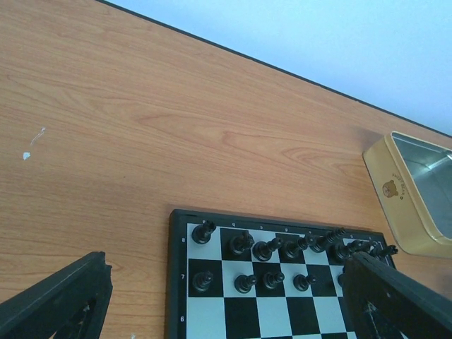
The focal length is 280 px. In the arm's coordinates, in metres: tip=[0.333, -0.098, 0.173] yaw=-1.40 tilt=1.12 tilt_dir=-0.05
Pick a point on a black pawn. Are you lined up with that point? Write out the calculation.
Black pawn: at (244, 282)
Where the gripper would land if lowered vertically: (143, 327)
Error right in the image: about 0.075 m
Error up in the image: about 0.036 m
Image right, in the arm's axes = (cos(yaw), sin(yaw)) = (cos(-1.40), sin(-1.40)) = (0.170, -0.985)
Image up, in the arm's axes = (-sin(yaw), cos(yaw)) = (0.985, 0.170)
Move = error right * image right + error up * image up = 0.075 * (0.170, -0.985) + 0.036 * (0.985, 0.170) = (0.048, -0.068) m
Goal = tip + move = (0.333, -0.098) + (0.048, -0.068) = (0.381, -0.166) m
Length of the move = sqrt(0.048^2 + (-0.068)^2) = 0.083 m
Lined up (within 0.02 m)? 0.083 >= 0.02, so no
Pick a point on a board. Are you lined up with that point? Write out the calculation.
Board: at (220, 312)
Where the gripper would land if lowered vertically: (143, 327)
Error right in the image: about 0.058 m
Error up in the image: about 0.013 m
Image right, in the arm's axes = (cos(yaw), sin(yaw)) = (cos(-1.40), sin(-1.40)) = (0.170, -0.985)
Image up, in the arm's axes = (-sin(yaw), cos(yaw)) = (0.985, 0.170)
Move = error right * image right + error up * image up = 0.058 * (0.170, -0.985) + 0.013 * (0.985, 0.170) = (0.023, -0.055) m
Goal = tip + move = (0.333, -0.098) + (0.023, -0.055) = (0.356, -0.153) m
Length of the move = sqrt(0.023^2 + (-0.055)^2) = 0.060 m
Lined up (within 0.02 m)? 0.060 >= 0.02, so no
